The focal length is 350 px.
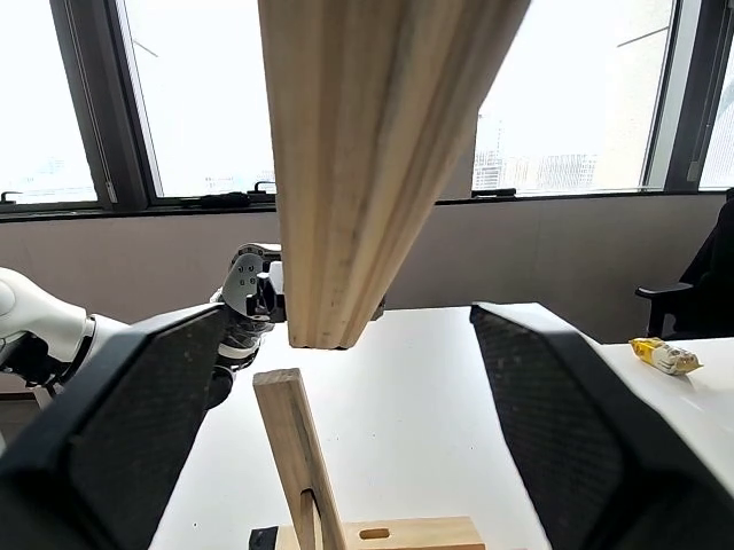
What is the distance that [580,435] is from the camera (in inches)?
2.32

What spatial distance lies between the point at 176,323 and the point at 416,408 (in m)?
0.522

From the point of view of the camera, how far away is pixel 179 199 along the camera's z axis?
52.81 inches

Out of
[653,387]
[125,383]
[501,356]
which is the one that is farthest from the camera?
[653,387]

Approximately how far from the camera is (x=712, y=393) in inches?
21.90

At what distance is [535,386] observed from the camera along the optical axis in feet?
0.236

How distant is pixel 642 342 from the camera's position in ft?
2.179

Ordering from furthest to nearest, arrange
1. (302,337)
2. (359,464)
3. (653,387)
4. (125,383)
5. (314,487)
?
(653,387)
(359,464)
(314,487)
(302,337)
(125,383)

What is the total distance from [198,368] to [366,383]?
55.5 centimetres

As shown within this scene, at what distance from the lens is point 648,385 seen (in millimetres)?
586

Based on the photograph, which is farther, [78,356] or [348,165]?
[78,356]

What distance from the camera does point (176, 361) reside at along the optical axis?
0.254 ft

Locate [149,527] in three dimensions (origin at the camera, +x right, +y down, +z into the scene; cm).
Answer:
(-4.1, 4.5, 6.7)

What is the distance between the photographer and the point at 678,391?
57.0cm

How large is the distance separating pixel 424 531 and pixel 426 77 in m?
0.397

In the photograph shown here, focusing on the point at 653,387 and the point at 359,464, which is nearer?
the point at 359,464

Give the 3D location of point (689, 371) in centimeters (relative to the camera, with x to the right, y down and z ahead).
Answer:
(58.4, 13.7, 61.5)

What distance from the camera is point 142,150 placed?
4.252 ft

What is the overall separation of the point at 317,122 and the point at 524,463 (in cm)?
8.6

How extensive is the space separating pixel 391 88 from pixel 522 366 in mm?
63

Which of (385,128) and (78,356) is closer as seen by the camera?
(385,128)

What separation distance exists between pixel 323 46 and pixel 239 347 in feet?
1.048

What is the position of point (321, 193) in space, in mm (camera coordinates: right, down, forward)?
(-10, -25, 86)
